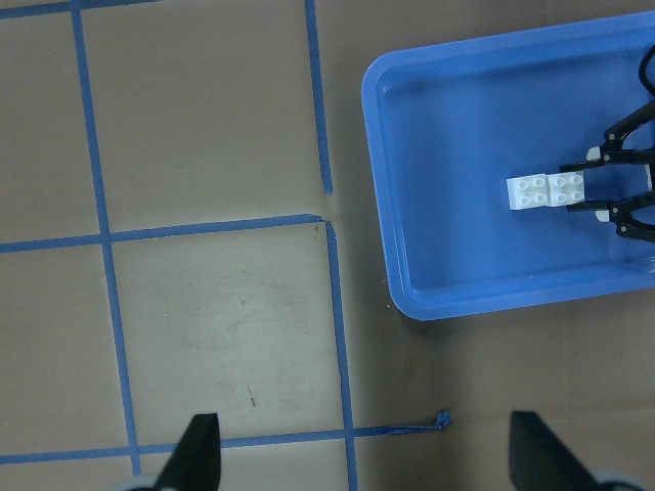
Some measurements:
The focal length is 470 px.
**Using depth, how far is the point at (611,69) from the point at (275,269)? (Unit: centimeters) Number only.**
40.6

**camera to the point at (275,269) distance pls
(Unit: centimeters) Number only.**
51.2

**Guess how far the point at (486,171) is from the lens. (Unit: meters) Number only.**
0.496

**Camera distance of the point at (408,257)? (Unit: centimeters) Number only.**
50.5

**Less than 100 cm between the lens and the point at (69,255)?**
yes

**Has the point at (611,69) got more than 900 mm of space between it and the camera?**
no

